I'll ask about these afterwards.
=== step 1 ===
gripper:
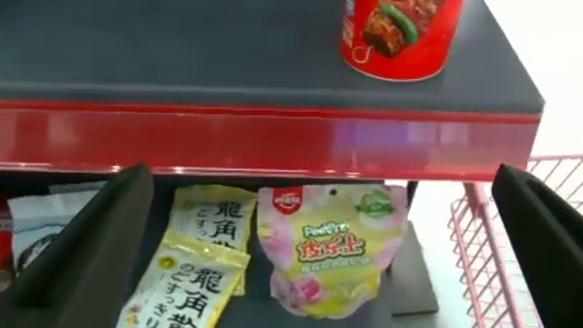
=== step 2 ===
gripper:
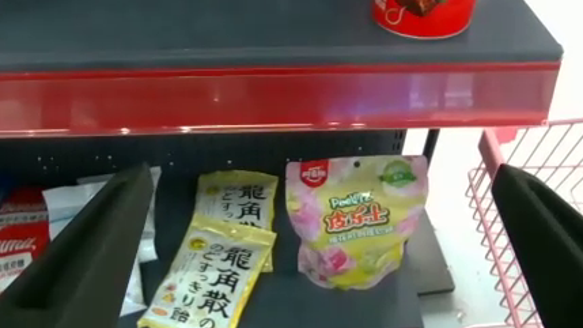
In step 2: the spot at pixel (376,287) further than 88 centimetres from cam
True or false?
False
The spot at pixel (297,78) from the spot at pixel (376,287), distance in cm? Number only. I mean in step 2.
47.1
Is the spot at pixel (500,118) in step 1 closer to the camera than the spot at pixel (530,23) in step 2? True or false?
True
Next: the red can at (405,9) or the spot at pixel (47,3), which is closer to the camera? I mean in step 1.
red can at (405,9)
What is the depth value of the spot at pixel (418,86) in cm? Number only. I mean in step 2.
28.8
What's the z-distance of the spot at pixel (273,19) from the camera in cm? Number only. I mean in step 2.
31.0
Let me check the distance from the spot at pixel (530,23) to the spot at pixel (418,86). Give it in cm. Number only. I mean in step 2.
10.1
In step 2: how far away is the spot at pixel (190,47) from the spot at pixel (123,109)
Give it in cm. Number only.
5.8
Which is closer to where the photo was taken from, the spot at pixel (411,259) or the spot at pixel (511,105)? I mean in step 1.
spot at pixel (511,105)
